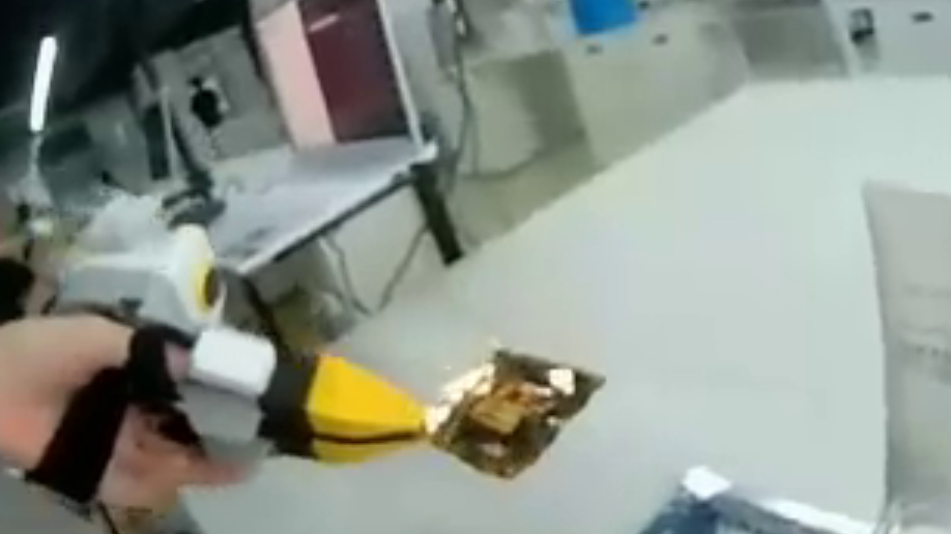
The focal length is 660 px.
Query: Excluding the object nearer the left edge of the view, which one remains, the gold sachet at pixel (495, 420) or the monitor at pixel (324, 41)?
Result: the gold sachet
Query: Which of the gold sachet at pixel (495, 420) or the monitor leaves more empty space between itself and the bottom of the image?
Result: the monitor
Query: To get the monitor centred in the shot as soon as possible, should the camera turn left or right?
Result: left
